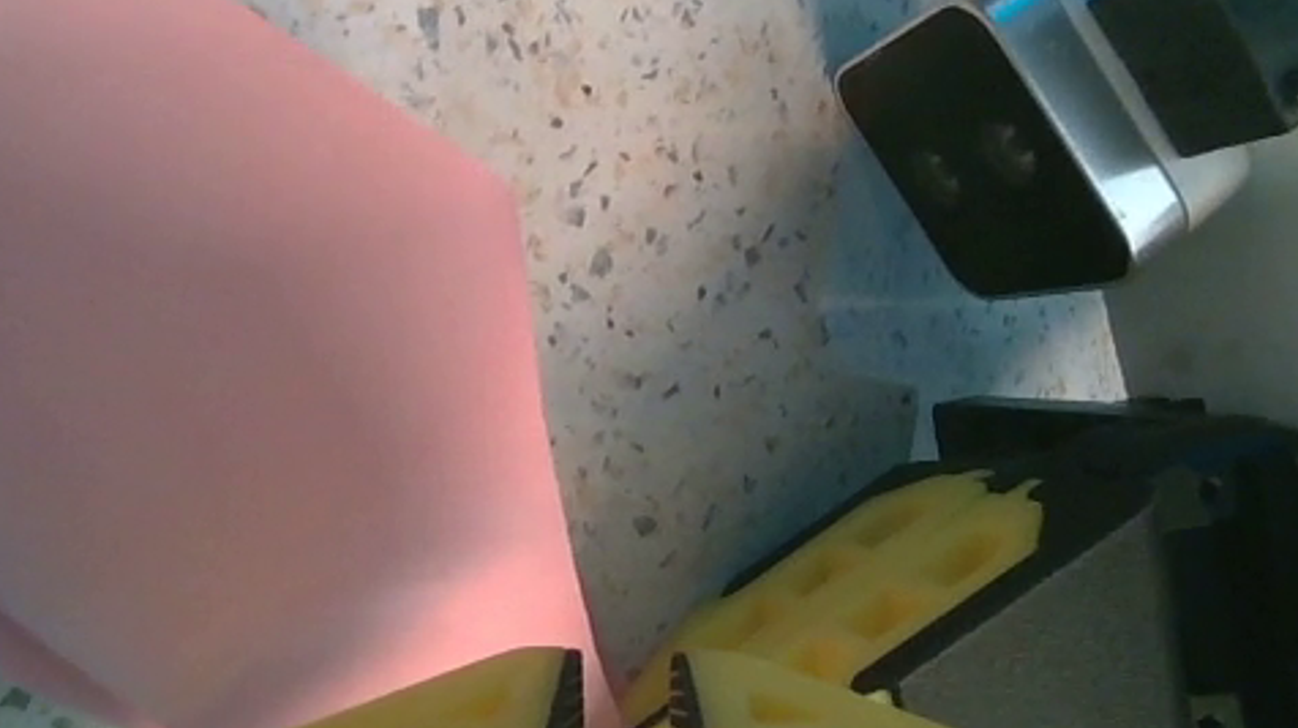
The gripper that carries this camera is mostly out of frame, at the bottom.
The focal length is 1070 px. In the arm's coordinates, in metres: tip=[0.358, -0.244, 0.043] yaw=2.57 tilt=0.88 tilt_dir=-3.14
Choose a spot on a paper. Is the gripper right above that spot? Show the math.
Paper: pixel (132, 312)
Going straight down, the gripper lands at: (422, 615)
Gap right in the image ≈ -0.031 m
Gap up in the image ≈ 0.034 m
Image right, in the arm's axes = (cos(yaw), sin(yaw)) = (cos(2.57), sin(2.57)) = (-0.841, 0.541)
Image up, in the arm's axes = (-sin(yaw), cos(yaw)) = (-0.541, -0.841)
Move = gap right · image right + gap up · image up = -0.031 · (-0.841, 0.541) + 0.034 · (-0.541, -0.841) = (0.008, -0.045) m
New position = tip + move = (0.358, -0.244) + (0.008, -0.045) = (0.366, -0.289) m
Length of the move = √(0.008² + (-0.045)²) = 0.046 m
Lined up (within 0.02 m)? 0.046 ≥ 0.02, so no
